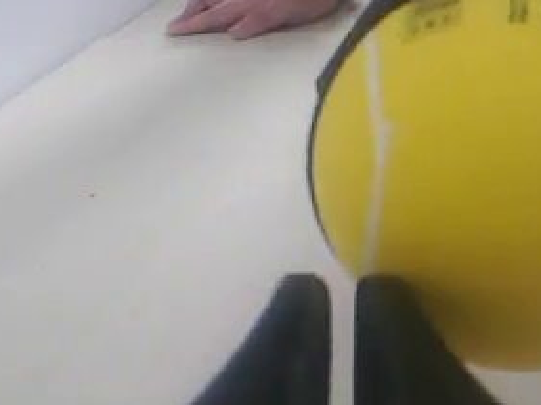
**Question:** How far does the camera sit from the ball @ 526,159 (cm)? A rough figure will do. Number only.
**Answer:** 12

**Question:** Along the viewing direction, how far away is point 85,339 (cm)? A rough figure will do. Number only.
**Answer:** 48

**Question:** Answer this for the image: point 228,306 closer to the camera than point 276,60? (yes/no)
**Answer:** yes

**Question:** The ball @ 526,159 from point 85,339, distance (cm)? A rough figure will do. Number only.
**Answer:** 39

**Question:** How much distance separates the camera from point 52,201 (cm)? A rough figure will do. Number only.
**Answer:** 62

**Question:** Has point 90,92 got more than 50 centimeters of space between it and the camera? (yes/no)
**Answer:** yes

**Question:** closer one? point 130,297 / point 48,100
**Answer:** point 130,297

